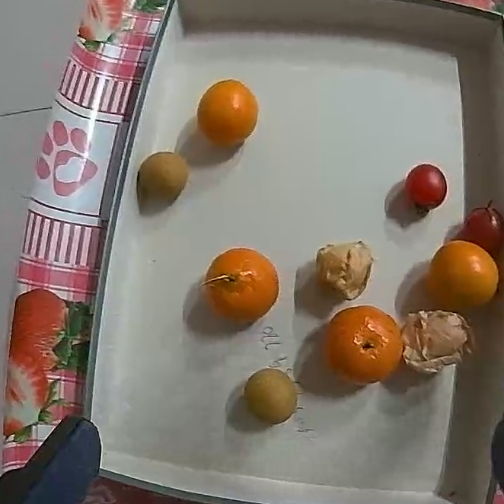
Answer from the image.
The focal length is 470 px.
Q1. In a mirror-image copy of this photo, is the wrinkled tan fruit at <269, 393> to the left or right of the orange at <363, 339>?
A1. right

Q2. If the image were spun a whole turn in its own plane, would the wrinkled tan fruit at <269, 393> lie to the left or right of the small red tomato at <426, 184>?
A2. left

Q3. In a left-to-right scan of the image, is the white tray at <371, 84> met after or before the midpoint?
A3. after

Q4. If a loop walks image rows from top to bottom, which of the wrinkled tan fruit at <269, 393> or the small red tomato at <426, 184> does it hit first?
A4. the small red tomato

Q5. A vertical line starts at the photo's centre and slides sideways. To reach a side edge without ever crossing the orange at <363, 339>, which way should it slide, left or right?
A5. left

